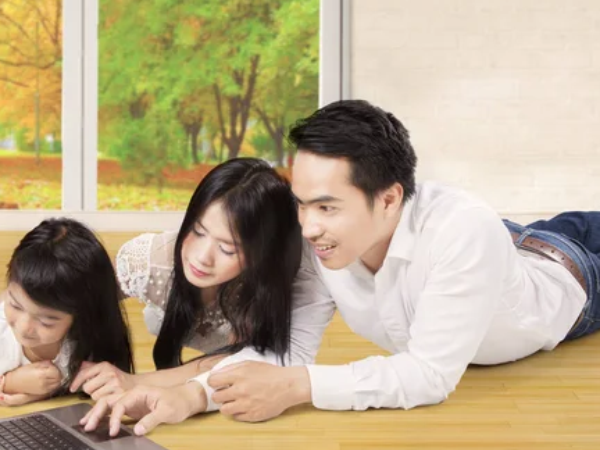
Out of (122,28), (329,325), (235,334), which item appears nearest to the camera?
(235,334)

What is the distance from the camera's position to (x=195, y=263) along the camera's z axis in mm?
1988

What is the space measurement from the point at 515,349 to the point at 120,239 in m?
1.79

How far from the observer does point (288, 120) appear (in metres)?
6.88

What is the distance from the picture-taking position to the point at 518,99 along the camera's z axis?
4918 mm

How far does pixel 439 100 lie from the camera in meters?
4.88

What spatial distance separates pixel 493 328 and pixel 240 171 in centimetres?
67

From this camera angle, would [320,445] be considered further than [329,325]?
No

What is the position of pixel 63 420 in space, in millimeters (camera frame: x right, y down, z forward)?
(-414, 342, 1858)

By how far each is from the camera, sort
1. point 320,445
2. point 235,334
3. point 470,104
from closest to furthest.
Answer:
point 320,445, point 235,334, point 470,104

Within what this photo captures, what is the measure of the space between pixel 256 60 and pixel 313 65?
40 centimetres

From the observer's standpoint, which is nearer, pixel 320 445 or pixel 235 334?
pixel 320 445

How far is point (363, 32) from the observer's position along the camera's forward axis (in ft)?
16.0

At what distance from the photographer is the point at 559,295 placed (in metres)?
2.46

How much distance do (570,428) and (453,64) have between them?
10.3ft

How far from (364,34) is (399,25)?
160 millimetres

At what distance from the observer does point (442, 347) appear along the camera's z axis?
1948 mm

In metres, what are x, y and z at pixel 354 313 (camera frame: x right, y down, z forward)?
(0.11, 0.18, 2.20)

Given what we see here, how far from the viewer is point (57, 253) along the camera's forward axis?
1965 millimetres

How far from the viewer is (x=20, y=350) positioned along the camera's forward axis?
2016 millimetres

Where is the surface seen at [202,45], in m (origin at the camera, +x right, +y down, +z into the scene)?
(-0.63, -1.15, 6.87)

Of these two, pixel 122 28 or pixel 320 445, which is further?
pixel 122 28

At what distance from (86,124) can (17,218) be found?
25.7 inches
